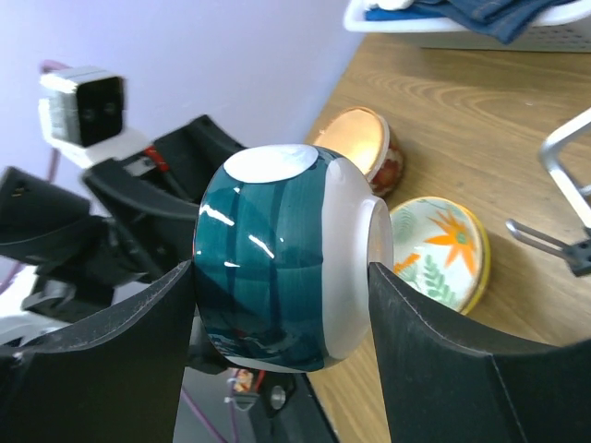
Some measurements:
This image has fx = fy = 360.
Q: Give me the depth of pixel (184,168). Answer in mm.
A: 259
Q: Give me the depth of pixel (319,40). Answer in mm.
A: 658
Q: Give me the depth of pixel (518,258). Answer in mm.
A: 316
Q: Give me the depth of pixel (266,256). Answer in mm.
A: 131
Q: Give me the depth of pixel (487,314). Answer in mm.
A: 321
